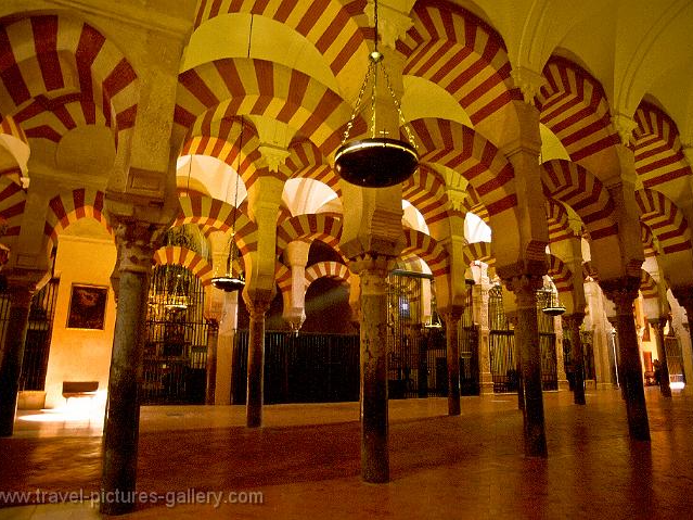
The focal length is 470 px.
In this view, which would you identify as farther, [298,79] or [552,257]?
[552,257]

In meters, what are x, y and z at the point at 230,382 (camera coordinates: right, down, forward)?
(-2.77, 2.93, 11.33)

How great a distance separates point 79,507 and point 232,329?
8.68 m

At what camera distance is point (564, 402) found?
11048 mm

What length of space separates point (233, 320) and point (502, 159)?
26.6 feet

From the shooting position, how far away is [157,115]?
3.43m

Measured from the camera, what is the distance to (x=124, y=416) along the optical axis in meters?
3.16

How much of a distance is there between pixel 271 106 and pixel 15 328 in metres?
4.45

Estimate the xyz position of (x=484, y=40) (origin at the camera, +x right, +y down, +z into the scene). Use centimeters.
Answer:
(161, -256, 553)

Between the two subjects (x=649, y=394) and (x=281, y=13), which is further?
(x=649, y=394)

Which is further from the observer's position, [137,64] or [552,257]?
[552,257]

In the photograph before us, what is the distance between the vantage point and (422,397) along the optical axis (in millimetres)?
13643

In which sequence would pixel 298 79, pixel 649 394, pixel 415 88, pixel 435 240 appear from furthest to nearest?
1. pixel 649 394
2. pixel 435 240
3. pixel 415 88
4. pixel 298 79

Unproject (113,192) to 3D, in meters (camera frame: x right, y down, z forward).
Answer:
(-1.65, -0.48, 3.36)

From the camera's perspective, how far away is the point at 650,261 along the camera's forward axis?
14.6 m

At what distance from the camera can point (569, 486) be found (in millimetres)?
3438

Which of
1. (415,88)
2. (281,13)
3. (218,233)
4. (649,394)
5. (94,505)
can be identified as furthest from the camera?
(649,394)

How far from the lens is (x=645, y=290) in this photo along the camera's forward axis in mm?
12266

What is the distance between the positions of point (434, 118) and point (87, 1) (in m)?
4.55

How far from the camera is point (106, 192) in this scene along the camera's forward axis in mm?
3328

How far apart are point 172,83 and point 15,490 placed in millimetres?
3060

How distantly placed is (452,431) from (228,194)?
23.2 ft

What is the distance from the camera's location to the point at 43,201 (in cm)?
653
